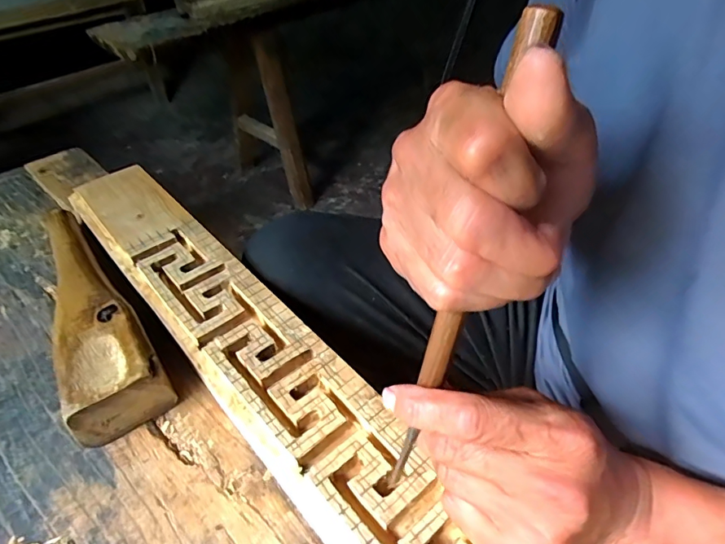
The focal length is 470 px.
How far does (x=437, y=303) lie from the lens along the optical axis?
19.5 centimetres

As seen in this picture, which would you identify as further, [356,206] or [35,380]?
[356,206]

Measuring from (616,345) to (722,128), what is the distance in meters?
0.141

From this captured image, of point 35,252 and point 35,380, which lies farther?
point 35,252

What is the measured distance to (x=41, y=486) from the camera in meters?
0.313

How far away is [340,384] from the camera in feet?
1.076

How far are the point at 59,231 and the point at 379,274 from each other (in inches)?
12.31

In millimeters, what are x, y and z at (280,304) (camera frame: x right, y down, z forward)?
(-66, 27, 384)

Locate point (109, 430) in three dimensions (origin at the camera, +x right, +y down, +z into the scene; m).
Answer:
(-0.174, 0.109, 0.325)

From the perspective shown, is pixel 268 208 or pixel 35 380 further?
pixel 268 208

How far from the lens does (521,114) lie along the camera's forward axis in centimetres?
15.1

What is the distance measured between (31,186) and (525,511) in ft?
2.056

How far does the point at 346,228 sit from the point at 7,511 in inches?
12.40

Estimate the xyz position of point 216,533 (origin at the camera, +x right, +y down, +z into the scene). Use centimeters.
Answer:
(-8.9, 16.0, 28.9)

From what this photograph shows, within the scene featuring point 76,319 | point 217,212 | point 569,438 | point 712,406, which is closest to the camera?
point 569,438

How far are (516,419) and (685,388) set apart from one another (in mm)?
120

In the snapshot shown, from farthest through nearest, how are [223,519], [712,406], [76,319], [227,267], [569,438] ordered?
[227,267] > [76,319] > [223,519] > [712,406] > [569,438]

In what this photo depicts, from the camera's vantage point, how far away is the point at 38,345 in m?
0.398

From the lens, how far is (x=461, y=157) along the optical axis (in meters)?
0.161

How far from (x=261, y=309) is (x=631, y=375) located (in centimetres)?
26.6

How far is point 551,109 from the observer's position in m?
0.143

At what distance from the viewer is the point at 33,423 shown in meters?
0.346

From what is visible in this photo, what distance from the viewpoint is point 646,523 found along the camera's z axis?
0.250 metres
